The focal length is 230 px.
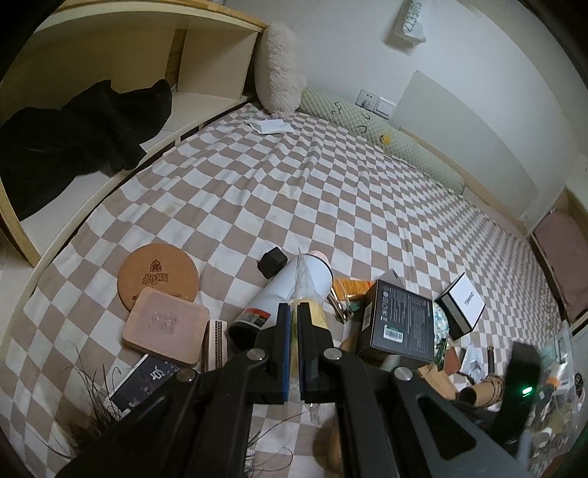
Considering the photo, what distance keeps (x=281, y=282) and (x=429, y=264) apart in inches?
14.88

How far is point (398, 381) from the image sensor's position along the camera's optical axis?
0.06m

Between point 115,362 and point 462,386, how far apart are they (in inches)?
19.95

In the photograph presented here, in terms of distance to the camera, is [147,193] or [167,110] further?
[167,110]

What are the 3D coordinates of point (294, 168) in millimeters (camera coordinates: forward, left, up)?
(468, -8, 182)

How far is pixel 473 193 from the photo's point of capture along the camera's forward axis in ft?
3.05

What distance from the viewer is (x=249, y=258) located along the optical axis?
293 mm

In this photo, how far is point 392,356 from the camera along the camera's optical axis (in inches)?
9.02

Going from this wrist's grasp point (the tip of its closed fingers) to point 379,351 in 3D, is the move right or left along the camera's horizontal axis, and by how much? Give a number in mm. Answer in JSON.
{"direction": "right", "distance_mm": 101}

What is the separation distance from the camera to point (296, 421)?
0.19 m

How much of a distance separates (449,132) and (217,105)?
1.01 meters

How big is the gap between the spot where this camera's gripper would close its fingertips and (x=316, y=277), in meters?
0.12

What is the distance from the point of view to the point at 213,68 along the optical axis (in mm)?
504

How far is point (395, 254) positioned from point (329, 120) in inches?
24.60

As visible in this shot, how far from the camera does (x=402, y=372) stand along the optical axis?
0.06 metres

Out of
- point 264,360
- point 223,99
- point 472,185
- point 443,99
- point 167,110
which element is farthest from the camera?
point 472,185

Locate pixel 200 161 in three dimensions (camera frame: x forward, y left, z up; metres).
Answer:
(0.367, 0.166, 0.166)

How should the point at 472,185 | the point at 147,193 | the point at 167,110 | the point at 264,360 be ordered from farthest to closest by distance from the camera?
the point at 472,185 > the point at 167,110 > the point at 147,193 > the point at 264,360

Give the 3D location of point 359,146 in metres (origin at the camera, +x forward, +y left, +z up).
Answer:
(0.724, -0.244, 0.378)

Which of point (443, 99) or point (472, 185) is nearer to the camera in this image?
point (443, 99)

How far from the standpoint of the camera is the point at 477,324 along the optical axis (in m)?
0.36

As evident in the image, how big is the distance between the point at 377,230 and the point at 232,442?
0.45 m

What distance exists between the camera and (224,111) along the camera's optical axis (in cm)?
56.8

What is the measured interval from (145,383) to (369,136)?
3.171 ft

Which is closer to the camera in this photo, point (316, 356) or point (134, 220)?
point (316, 356)

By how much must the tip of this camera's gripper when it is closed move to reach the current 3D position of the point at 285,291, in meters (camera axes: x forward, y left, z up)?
(0.089, 0.006, -0.004)

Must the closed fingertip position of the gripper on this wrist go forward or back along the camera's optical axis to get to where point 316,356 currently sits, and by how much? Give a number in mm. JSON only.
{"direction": "back", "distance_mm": 54}
